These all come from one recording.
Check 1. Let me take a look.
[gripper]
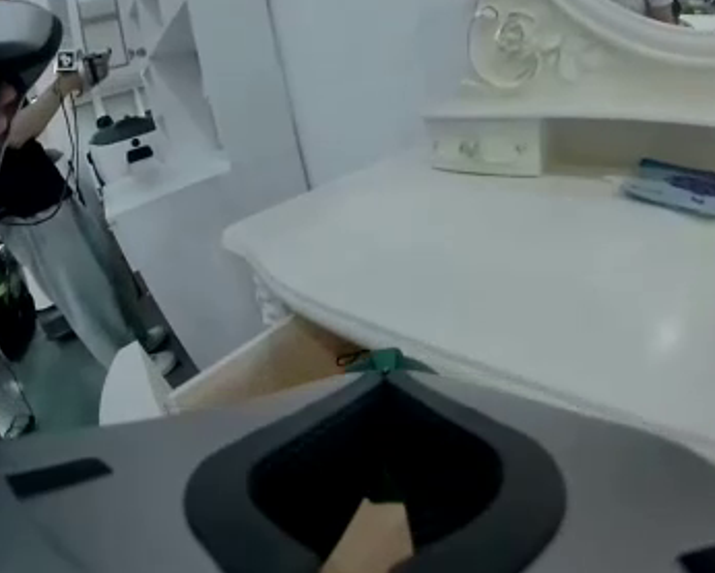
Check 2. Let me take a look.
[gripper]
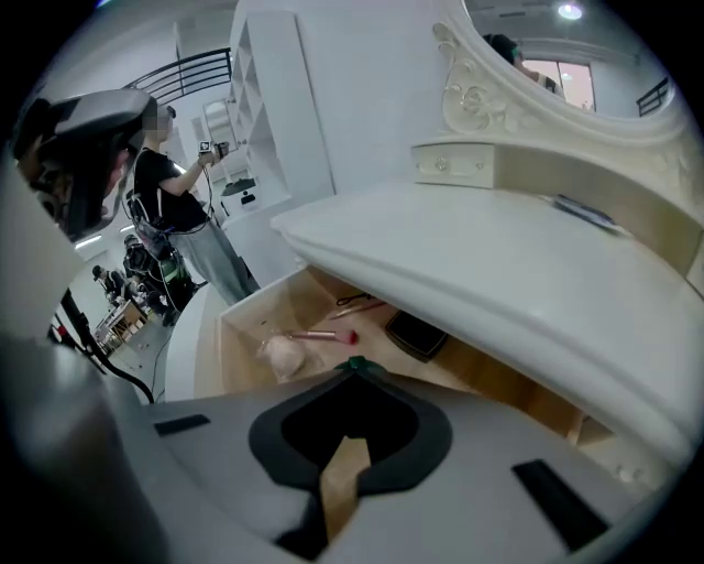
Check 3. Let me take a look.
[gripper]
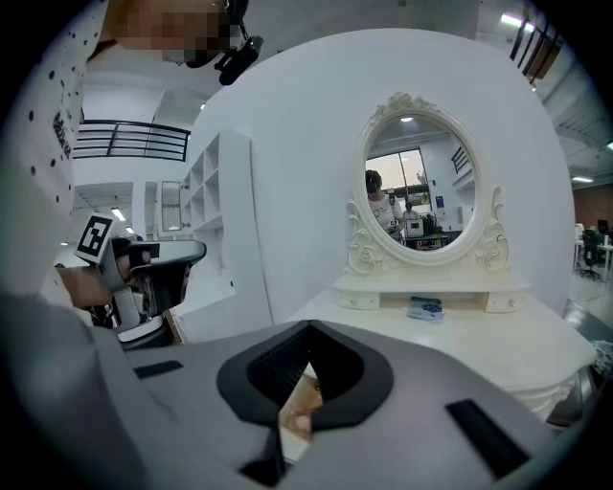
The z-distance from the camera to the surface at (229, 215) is 84 cm.
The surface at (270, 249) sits 97 cm from the camera.
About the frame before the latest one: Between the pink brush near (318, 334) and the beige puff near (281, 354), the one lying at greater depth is the pink brush.
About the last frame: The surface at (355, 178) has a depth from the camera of 55 cm.
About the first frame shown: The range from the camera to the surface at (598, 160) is 34 cm.
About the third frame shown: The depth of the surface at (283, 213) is 86 cm.
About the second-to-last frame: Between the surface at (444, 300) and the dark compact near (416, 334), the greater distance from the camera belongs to the dark compact near (416, 334).
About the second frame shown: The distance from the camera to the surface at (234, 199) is 148 cm.
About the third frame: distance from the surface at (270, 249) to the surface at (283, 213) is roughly 26 cm
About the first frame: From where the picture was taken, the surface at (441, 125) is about 38 cm away.
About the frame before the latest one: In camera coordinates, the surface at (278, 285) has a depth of 21 cm.
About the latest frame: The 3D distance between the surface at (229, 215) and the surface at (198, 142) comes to 203 cm.
